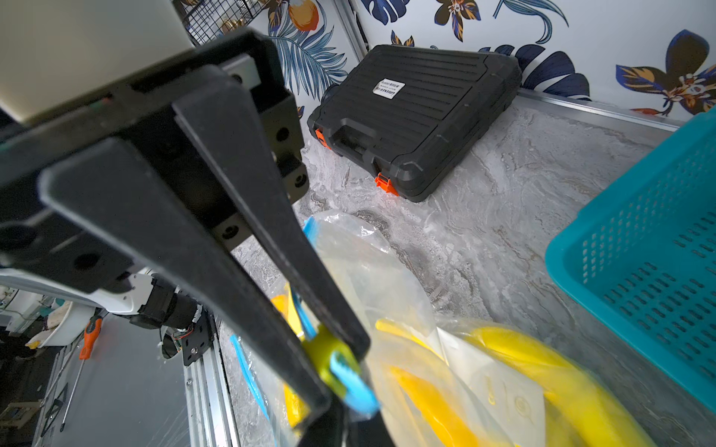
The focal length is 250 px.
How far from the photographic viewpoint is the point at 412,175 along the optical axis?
1.297ft

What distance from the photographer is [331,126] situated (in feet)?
1.81

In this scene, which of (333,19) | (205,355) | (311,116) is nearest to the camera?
(205,355)

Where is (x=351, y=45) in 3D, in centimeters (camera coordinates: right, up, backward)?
(1.3, 49.2, -76.2)

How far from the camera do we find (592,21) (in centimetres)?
34.0

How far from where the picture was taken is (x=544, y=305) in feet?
0.99

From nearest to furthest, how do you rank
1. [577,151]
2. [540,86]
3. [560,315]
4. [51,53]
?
[51,53]
[560,315]
[577,151]
[540,86]

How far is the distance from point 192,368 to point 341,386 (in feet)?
1.90

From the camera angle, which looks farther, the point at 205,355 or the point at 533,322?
the point at 205,355

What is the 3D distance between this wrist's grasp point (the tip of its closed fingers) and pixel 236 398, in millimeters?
451

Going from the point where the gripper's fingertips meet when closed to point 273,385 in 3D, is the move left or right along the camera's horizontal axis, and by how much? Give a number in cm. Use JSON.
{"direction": "left", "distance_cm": 12.0}

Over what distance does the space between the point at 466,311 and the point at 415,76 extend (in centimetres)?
41.4

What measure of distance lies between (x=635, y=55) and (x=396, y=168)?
335mm

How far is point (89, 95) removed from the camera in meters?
0.08

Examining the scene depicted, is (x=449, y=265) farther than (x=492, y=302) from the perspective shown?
Yes

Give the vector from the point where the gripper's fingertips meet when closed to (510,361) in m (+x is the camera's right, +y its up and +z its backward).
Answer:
(0.163, -0.082, -0.155)

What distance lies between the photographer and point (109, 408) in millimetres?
557

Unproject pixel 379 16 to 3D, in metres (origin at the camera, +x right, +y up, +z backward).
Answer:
(0.084, 0.488, -0.647)

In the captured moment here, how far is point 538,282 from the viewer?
31.6 cm

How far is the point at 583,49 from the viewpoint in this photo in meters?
0.37

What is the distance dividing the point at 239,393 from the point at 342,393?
1.533ft

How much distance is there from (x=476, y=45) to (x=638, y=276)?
0.45m

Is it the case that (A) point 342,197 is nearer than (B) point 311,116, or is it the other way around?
(A) point 342,197

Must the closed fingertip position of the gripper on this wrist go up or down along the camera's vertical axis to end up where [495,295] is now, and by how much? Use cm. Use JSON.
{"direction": "down", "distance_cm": 4.3}

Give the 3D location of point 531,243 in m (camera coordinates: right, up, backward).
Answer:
(0.252, -0.031, -0.340)

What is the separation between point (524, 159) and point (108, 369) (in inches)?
39.84

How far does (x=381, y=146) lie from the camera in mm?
449
